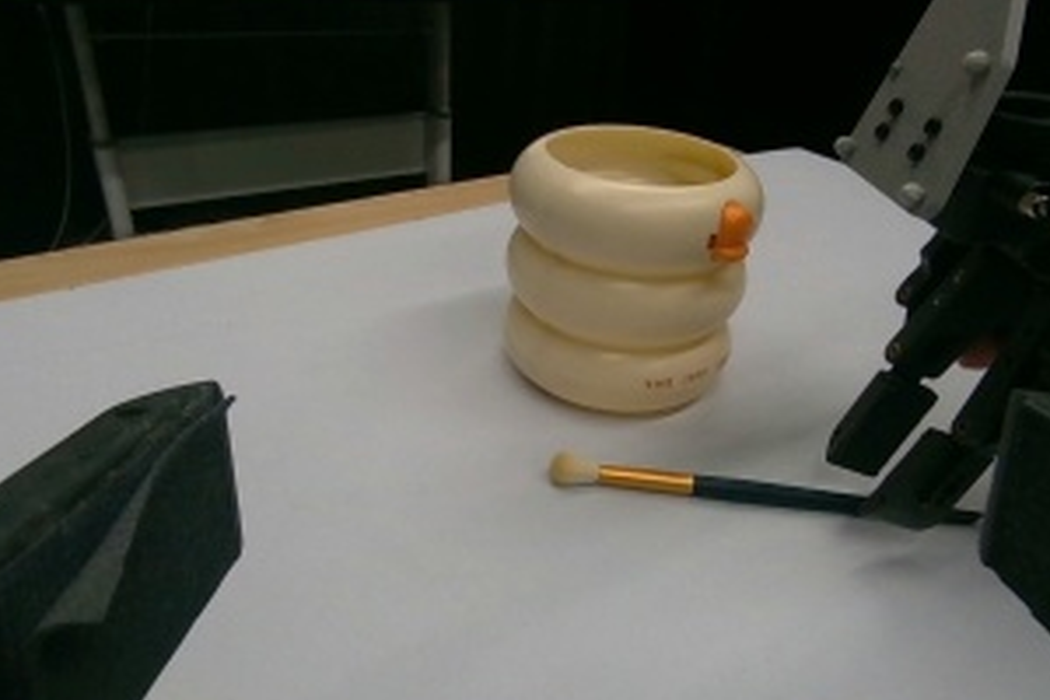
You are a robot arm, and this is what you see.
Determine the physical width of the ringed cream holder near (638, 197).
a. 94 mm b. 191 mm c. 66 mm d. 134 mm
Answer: a
